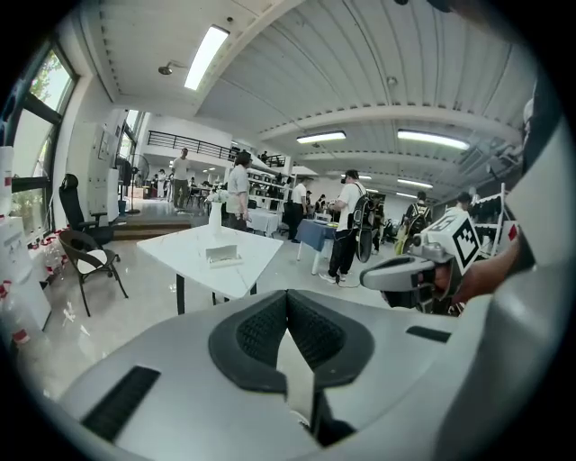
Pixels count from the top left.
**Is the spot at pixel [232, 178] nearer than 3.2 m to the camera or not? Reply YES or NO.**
YES.

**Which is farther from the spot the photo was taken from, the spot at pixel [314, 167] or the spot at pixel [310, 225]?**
That would be the spot at pixel [314, 167].

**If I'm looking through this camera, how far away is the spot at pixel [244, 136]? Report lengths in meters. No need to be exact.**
It's about 3.4 m away.

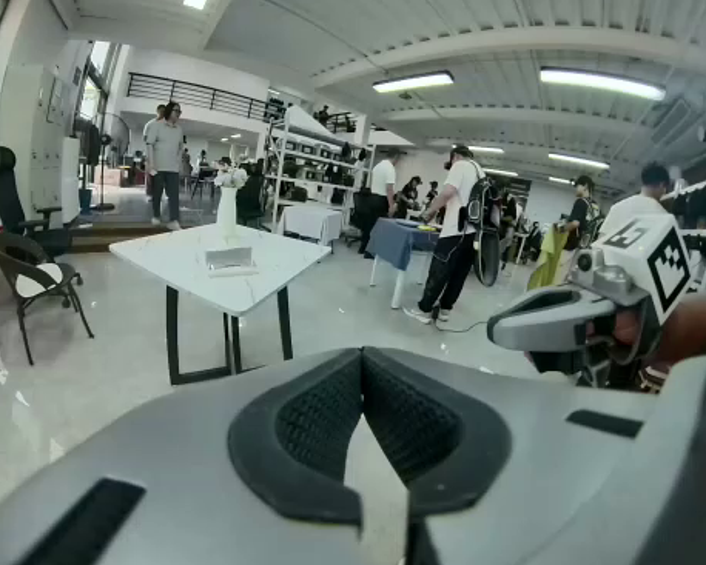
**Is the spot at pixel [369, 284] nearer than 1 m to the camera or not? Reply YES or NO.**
NO.

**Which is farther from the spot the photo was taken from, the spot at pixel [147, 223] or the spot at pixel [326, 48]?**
That would be the spot at pixel [147, 223].

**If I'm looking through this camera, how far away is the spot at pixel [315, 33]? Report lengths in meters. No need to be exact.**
It's about 1.8 m away.

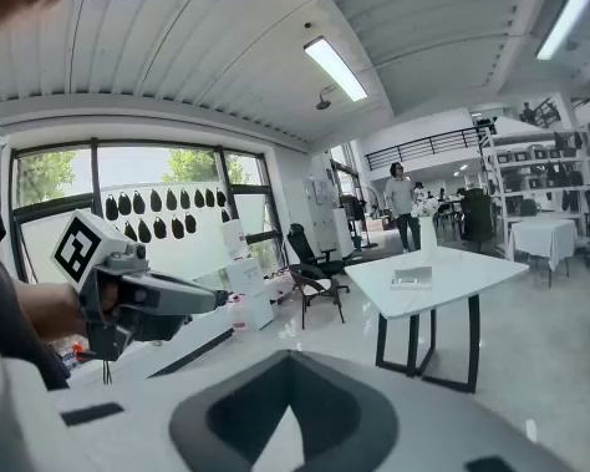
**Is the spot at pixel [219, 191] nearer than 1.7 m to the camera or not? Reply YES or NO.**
NO.

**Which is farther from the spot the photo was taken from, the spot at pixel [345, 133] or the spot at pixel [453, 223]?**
That would be the spot at pixel [453, 223].

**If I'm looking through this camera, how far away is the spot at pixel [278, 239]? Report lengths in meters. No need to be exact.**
It's about 3.6 m away.

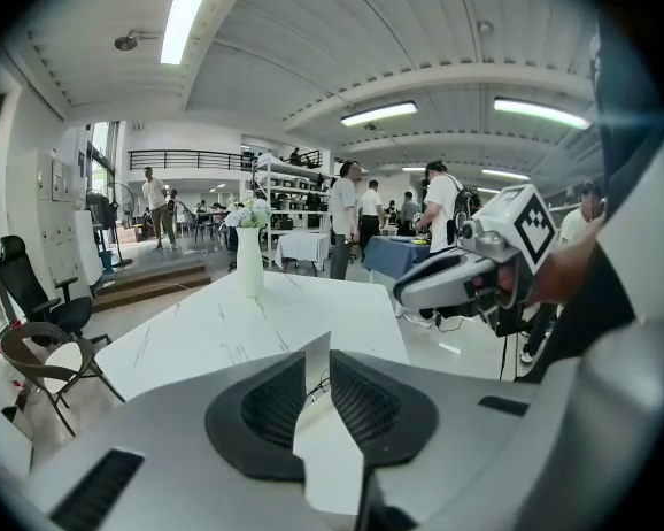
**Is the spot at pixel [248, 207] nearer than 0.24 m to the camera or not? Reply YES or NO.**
NO.

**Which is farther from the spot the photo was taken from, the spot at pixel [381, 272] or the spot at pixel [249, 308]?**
That would be the spot at pixel [381, 272].

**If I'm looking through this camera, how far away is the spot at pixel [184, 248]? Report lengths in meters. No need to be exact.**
It's about 3.0 m away.

